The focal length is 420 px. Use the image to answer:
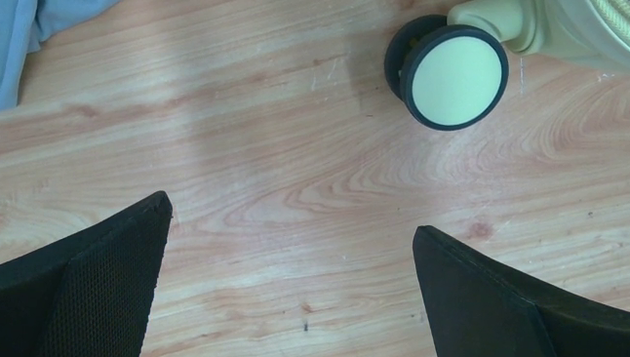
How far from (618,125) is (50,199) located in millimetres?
378

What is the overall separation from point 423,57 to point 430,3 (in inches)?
2.70

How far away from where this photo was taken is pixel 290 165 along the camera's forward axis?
0.903ft

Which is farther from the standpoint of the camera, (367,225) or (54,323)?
(367,225)

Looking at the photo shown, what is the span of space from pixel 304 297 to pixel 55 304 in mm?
232

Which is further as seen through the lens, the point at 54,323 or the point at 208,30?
the point at 208,30

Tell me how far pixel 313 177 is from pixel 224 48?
0.324ft

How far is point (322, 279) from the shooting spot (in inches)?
11.62

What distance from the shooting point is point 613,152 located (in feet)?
0.939

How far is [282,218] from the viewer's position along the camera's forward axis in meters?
0.283

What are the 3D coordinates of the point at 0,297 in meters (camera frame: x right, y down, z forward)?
(-0.051, 0.019, 0.065)

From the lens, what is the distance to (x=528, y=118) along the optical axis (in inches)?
10.93

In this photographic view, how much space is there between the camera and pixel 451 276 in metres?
0.115

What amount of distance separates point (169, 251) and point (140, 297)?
0.556 ft

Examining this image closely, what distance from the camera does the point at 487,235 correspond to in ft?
0.967

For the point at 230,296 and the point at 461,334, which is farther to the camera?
the point at 230,296

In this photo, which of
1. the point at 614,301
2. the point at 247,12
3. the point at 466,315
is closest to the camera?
the point at 466,315

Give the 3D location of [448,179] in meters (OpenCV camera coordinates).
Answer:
(0.088, 0.001, 0.284)

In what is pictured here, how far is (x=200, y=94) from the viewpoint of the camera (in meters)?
0.261

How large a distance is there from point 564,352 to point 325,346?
25.8 centimetres

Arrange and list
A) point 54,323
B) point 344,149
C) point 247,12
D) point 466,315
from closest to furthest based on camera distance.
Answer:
point 54,323 < point 466,315 < point 247,12 < point 344,149

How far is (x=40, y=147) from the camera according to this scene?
262 millimetres

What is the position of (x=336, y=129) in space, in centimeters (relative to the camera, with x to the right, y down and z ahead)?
(1.4, -3.2, 27.2)
